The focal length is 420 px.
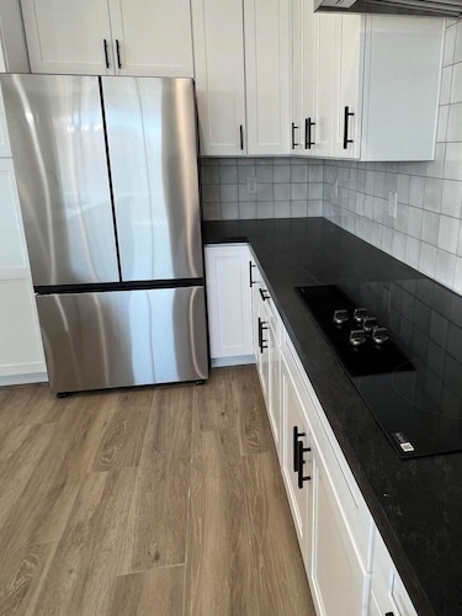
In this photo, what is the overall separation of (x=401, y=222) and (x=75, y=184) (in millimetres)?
1670

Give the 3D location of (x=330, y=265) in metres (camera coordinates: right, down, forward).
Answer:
(0.48, -0.21, 1.89)

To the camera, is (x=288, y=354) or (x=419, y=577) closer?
(x=419, y=577)

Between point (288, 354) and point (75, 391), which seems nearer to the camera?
point (288, 354)

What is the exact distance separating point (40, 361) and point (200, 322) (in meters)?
1.03

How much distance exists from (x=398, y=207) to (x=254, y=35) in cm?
148

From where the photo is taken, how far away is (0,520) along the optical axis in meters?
1.91

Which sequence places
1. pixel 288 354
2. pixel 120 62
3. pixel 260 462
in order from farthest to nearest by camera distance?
1. pixel 120 62
2. pixel 260 462
3. pixel 288 354

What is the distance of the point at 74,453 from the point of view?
7.36ft

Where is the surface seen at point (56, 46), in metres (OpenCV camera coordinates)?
(-0.97, -1.50, 2.37)

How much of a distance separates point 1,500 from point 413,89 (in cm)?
235

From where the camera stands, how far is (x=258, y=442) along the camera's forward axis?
85.3 inches

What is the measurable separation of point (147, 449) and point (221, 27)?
93.9 inches

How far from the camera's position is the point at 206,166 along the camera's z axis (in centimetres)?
284

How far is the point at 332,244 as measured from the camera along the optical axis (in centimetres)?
226

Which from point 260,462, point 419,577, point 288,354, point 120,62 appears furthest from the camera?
point 120,62

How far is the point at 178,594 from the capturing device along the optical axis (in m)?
1.52

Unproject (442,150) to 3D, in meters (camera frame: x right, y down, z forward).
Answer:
(0.79, -0.59, 1.40)

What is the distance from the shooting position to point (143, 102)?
6.99 feet

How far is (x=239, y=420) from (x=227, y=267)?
0.89 m

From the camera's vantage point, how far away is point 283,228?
2.71m

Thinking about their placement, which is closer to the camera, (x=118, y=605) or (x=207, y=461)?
(x=118, y=605)

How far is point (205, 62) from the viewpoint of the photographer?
2423mm
